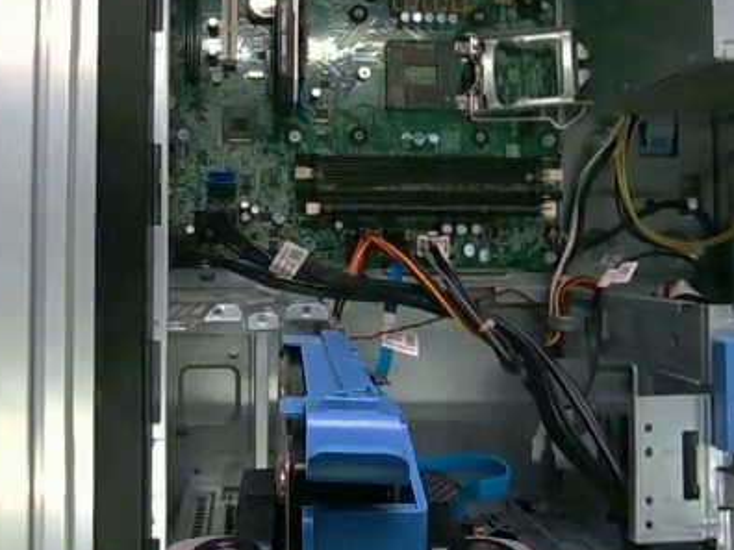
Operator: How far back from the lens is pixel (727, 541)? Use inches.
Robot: Approx. 13.0 in
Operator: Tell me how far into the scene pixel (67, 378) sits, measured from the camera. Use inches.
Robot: Approx. 17.2 in
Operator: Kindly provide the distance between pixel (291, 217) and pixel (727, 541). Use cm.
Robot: Approx. 26.4 cm
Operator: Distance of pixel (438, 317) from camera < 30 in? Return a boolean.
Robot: True
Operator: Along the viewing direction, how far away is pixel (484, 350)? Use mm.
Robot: Approx. 478 mm
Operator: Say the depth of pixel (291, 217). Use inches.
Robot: Approx. 17.1 in
